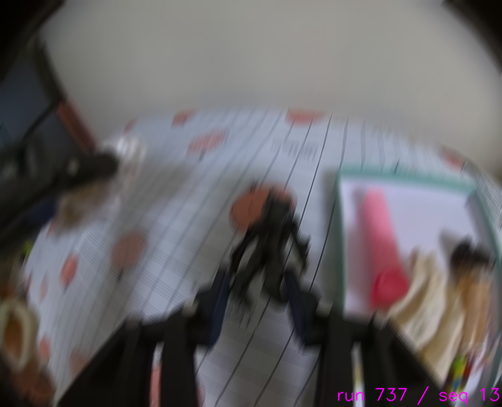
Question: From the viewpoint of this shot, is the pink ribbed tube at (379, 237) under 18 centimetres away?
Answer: yes

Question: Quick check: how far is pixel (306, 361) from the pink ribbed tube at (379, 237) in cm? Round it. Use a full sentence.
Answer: As the crow flies, pixel (306, 361) to the pink ribbed tube at (379, 237) is 12 centimetres.

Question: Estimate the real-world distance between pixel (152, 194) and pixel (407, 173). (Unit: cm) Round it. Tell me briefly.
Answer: Pixel (152, 194) and pixel (407, 173) sit about 34 centimetres from each other.

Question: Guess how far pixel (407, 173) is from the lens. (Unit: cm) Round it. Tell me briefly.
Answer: The depth at pixel (407, 173) is 16 centimetres.

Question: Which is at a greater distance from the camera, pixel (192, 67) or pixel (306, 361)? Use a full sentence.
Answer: Ranking pixel (192, 67) and pixel (306, 361) by depth, the farther comes out as pixel (192, 67).

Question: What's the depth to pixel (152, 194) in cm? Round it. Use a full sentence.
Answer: From where the picture was taken, pixel (152, 194) is about 27 centimetres away.

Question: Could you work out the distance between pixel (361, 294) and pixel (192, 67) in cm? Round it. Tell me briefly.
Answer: The 3D distance between pixel (361, 294) and pixel (192, 67) comes to 54 centimetres.

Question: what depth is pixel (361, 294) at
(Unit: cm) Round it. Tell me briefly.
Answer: The range from the camera to pixel (361, 294) is 14 centimetres.

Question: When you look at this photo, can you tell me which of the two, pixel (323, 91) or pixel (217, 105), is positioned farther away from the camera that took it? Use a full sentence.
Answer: Out of pixel (323, 91) and pixel (217, 105), the one further from the camera is pixel (217, 105).

